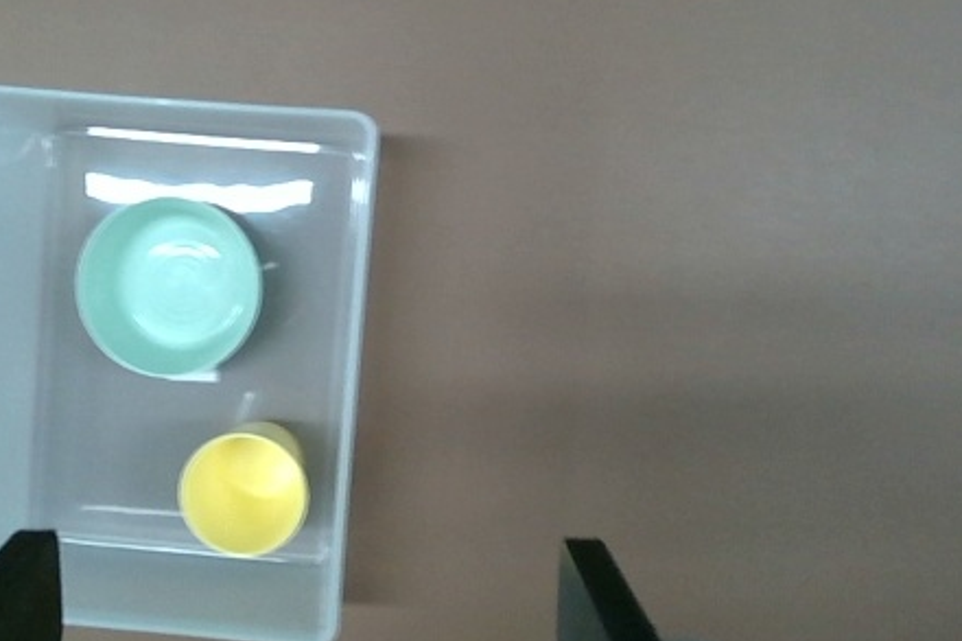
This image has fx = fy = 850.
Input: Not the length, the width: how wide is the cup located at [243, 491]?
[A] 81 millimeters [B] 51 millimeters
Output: A
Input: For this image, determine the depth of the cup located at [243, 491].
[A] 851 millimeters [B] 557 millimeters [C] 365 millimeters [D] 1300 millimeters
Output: B
